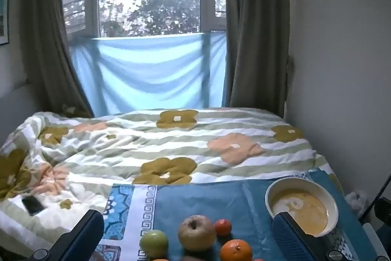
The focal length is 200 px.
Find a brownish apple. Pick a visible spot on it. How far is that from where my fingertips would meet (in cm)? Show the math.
Where the fingertips would meet: at (188, 207), depth ≈ 13.1 cm
Brownish apple: at (197, 232), depth ≈ 34.1 cm
Forward = object depth − fingertip depth = 34.1 − 13.1 = 21.0 cm
Right of the fingertips ≈ 1.5 cm
Down from the fingertips ≈ 10.5 cm
Straight-line distance = √(forward² + right² + down²) = √(21.0² + 1.5² + 10.5²) = 23.5 cm
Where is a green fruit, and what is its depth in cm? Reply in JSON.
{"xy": [154, 243], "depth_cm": 33.8}
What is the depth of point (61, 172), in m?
0.886
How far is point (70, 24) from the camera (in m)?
1.199
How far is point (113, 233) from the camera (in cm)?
39.9
